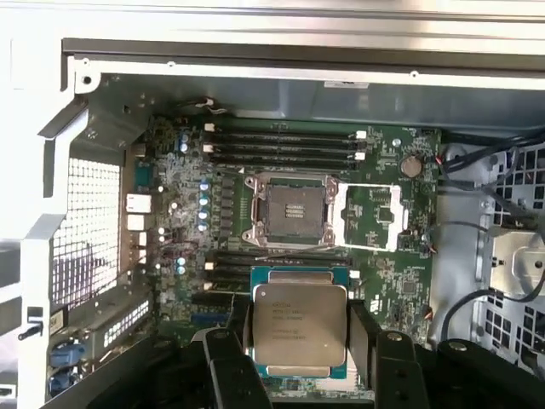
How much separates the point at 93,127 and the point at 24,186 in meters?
0.057

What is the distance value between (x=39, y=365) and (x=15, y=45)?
0.622 ft

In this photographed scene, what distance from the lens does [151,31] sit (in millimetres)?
191

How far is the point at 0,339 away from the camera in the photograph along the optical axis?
37.5 centimetres

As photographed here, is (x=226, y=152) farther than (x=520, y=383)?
Yes

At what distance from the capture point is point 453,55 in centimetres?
18.7

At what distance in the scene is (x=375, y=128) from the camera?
1.112ft

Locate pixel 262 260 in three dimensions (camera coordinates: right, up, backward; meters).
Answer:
(-0.011, -0.053, -0.344)

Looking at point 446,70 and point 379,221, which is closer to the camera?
point 446,70

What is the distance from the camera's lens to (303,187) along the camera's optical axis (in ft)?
1.114

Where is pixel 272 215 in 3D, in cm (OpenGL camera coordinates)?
(-0.1, -0.7, -34.2)

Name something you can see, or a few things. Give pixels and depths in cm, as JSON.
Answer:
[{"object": "cpu", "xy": [298, 322], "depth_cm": 15.5}]

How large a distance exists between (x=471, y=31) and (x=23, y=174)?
0.281m

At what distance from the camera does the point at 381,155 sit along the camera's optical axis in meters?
0.340

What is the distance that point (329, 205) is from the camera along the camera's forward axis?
1.100 ft

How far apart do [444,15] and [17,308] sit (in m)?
0.466

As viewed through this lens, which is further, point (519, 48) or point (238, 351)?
point (519, 48)

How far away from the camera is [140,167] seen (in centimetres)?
33.8
